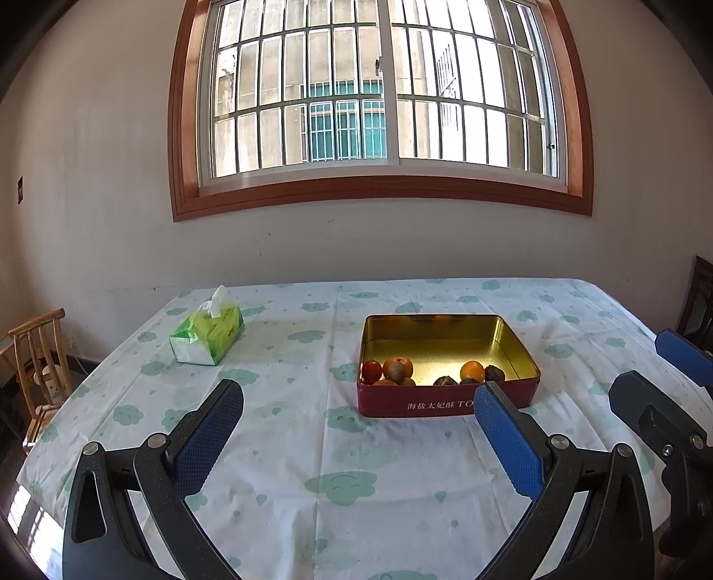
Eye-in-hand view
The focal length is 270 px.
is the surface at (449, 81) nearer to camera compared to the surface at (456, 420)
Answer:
Nope
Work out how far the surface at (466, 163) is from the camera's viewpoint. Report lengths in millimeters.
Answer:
809mm
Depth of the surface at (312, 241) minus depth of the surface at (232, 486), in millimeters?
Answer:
611mm
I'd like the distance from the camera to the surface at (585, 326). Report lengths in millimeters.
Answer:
464mm
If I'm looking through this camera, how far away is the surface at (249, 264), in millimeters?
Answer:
858mm
